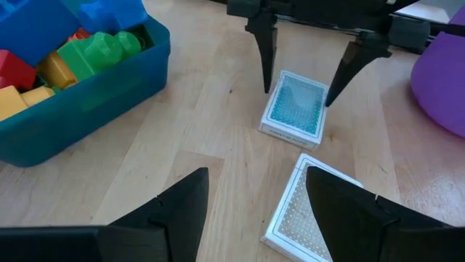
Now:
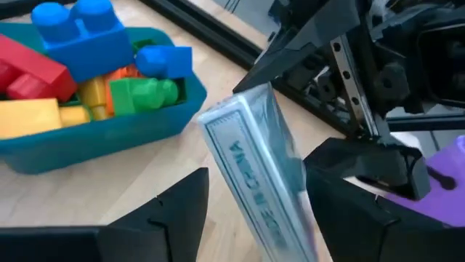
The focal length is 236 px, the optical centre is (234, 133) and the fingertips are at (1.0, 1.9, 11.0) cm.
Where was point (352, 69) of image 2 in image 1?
out of view
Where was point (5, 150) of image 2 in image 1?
out of view
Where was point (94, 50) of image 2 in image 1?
[28, 23]
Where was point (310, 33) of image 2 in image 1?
out of view
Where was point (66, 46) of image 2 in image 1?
out of view
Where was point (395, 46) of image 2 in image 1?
out of view
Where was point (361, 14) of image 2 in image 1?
out of view
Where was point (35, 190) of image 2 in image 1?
[43, 177]
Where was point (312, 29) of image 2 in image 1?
out of view
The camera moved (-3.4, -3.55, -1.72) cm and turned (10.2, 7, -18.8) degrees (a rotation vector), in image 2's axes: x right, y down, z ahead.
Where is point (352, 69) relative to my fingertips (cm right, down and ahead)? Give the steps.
In image 1: out of view, so can't triangulate
Depth by eye ≈ 15.9 cm
Right of the camera = (x - centre x) · depth / focal length = (352 - 234) · 15.9 / 236 = 8.0 cm
Down from the camera = (y - centre y) · depth / focal length = (69 - 133) · 15.9 / 236 = -4.3 cm
From the fingertips = (right, down, depth) - fingertips = (8.0, -4.3, 15.9) - (1.0, 1.9, 11.0) = (7.0, -6.2, 4.9) cm
Would closing now pinch that exact spot? no
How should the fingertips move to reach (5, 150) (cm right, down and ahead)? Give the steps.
In image 1: out of view, so can't triangulate
Depth by eye ≈ 15.6 cm
Right of the camera ≈ -15.3 cm
Down from the camera ≈ 1.1 cm
From the fingertips = (right, down, depth) - fingertips = (-15.3, 1.1, 15.6) - (1.0, 1.9, 11.0) = (-16.3, -0.8, 4.6) cm
Would closing now pinch that exact spot? no
